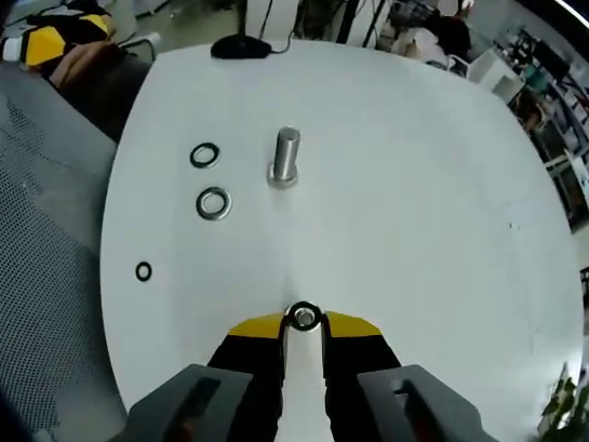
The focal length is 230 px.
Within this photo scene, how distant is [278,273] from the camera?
7.96 inches

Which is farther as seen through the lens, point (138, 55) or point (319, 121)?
point (138, 55)

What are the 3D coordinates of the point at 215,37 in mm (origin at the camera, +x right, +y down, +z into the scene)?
(-839, -1929, 1714)

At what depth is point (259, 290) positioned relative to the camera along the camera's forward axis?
0.194 meters

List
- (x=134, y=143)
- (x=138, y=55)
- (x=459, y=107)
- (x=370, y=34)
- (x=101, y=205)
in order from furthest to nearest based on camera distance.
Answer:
(x=370, y=34) → (x=138, y=55) → (x=459, y=107) → (x=134, y=143) → (x=101, y=205)

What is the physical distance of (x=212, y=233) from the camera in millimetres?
207

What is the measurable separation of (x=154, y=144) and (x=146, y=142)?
0.015 metres

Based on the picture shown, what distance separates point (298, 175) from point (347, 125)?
0.114m

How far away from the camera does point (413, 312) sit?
0.663 ft

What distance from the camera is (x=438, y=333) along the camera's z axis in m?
0.195

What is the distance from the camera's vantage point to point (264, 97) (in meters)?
0.289

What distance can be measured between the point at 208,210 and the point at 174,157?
0.086m

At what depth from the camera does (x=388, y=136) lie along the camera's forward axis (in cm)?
29.3

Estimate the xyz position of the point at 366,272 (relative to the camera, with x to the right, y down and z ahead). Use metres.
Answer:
(0.071, 0.052, 0.213)

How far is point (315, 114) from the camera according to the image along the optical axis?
288 mm

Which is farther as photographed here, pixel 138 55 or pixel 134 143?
pixel 138 55

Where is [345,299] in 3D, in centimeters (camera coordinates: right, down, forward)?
(4.7, 7.4, 20.0)

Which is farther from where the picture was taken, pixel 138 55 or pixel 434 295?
pixel 138 55

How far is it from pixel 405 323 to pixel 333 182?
0.173 meters

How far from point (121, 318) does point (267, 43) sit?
18.52 inches

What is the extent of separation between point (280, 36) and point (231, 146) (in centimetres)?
190.5

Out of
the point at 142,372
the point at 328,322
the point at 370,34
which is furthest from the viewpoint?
the point at 370,34

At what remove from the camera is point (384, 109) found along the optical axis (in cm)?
32.0
